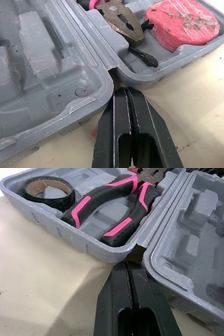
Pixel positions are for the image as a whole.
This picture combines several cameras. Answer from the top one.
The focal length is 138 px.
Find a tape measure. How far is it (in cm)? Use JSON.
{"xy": [181, 21], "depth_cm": 10.5}
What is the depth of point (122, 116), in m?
0.06
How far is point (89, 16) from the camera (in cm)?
11.2
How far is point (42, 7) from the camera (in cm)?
13.6
